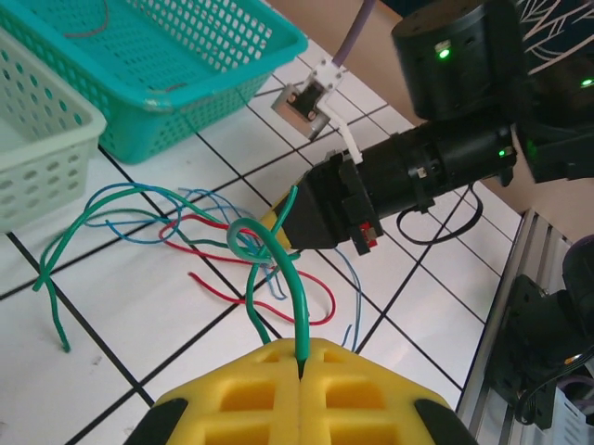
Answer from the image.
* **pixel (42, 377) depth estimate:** 8 in.
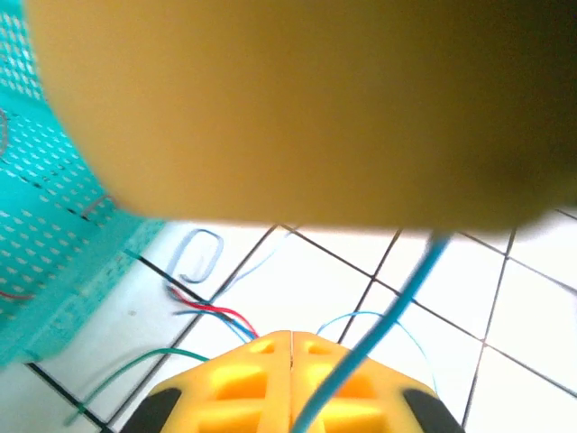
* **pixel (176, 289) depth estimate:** 11 in.
